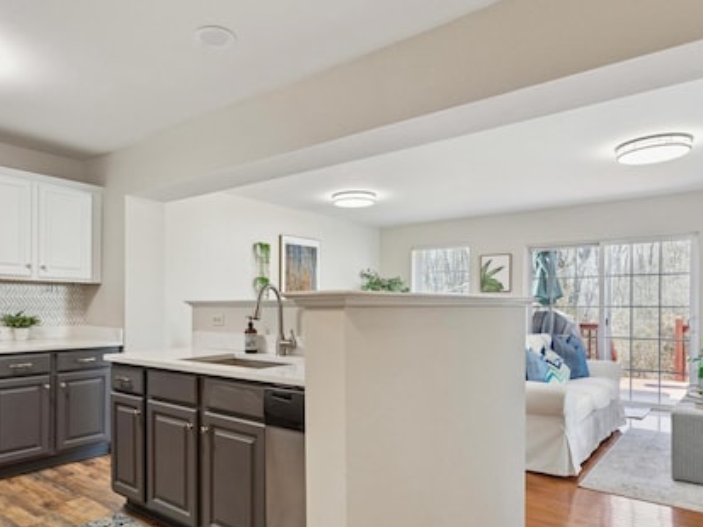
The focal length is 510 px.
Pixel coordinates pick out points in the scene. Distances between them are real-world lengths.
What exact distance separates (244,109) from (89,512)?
258cm

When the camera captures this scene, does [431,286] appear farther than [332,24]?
Yes

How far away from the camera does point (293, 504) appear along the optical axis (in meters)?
1.92

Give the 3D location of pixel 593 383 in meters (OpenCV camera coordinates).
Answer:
(2.05, 1.04, 4.60)

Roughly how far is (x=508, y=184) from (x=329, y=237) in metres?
2.64

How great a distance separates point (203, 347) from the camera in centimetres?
331

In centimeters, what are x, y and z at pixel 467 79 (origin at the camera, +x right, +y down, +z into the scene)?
(49, -80, 237)

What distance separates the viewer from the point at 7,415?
10.4 feet

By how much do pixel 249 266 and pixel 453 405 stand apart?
4.53 metres

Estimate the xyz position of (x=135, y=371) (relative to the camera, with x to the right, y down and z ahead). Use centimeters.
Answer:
(-119, 59, 268)

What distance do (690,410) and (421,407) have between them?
9.75ft

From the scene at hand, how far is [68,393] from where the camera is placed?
11.5ft

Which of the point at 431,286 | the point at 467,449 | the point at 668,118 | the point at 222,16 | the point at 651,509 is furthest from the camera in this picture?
the point at 431,286

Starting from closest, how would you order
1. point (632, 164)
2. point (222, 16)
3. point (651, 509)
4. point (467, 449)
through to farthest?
1. point (467, 449)
2. point (222, 16)
3. point (651, 509)
4. point (632, 164)

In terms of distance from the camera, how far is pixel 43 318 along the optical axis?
4.07 meters

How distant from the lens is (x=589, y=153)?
179 inches

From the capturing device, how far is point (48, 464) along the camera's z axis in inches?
136

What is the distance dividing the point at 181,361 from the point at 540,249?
5742 millimetres

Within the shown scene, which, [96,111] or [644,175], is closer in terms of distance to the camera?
[96,111]

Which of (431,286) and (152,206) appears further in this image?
(431,286)

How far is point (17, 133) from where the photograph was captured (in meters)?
3.69

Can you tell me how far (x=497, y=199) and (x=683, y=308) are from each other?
2.40 metres

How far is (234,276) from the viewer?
18.7 feet
